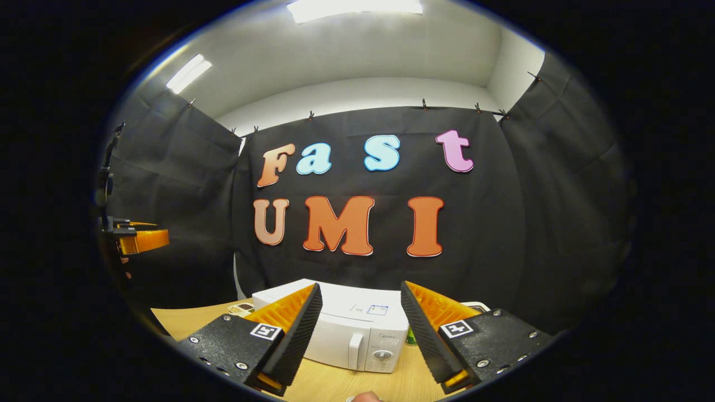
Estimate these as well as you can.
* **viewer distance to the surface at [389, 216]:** 0.75 m
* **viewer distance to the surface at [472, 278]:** 0.60 m
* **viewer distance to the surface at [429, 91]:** 1.33 m
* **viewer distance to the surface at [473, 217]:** 0.65 m
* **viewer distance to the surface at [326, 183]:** 0.86 m
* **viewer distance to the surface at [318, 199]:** 0.85 m
